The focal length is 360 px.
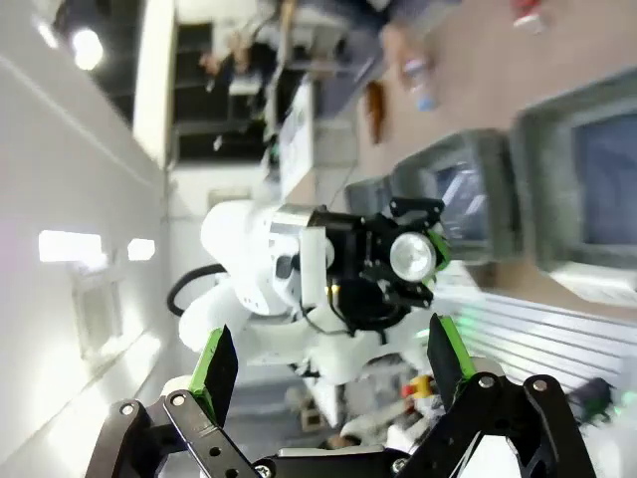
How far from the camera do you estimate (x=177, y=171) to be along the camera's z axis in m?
6.082

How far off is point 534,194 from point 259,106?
6.200 metres

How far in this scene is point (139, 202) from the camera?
4319 millimetres

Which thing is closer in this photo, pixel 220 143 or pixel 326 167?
pixel 326 167

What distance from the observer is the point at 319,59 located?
383.3 centimetres

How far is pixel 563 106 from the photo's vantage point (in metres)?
0.349

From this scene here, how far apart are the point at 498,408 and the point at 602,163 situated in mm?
448

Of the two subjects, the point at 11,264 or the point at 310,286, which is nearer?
the point at 310,286

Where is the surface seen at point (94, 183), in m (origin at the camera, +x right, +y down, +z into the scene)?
(-2.000, -0.557, 2.781)

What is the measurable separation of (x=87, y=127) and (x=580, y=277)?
3.325 meters

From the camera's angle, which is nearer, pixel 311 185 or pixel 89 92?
pixel 311 185

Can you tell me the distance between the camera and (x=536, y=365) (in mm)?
664

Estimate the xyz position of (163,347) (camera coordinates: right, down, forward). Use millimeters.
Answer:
(-2228, 1448, 4776)

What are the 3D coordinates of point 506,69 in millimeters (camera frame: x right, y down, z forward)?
(326, -308, 522)

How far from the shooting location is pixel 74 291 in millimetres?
2234

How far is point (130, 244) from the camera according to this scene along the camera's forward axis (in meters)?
3.815

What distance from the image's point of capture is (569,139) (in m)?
0.403

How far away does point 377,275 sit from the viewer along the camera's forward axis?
16.03 inches

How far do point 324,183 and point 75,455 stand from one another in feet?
7.990

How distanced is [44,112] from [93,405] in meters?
2.108

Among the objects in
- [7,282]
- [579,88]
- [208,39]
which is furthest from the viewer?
[208,39]

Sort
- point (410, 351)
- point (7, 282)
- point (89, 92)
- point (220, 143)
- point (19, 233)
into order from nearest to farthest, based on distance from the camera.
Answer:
point (410, 351) → point (7, 282) → point (19, 233) → point (89, 92) → point (220, 143)

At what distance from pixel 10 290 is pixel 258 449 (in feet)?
12.378
